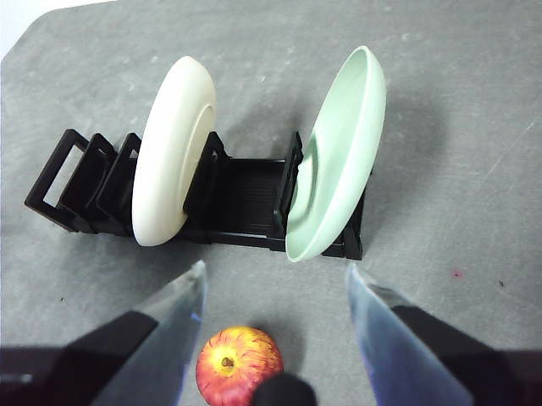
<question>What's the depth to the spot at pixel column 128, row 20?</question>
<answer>~77.5 cm</answer>
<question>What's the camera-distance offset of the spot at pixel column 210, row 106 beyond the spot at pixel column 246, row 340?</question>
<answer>~6.6 cm</answer>
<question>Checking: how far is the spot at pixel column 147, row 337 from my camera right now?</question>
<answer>~8.4 cm</answer>
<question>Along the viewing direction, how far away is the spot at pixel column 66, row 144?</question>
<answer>~50.5 cm</answer>
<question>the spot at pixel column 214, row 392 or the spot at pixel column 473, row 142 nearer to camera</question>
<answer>The spot at pixel column 214, row 392</answer>
